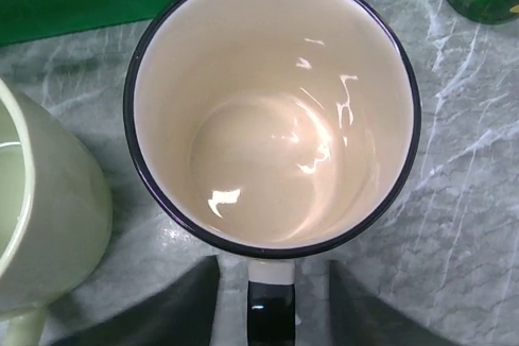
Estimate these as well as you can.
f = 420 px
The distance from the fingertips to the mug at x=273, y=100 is 87 mm.
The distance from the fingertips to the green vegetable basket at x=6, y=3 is 150 mm.
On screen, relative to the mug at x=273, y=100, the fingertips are lower.
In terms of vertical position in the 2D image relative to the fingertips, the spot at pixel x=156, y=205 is further up.
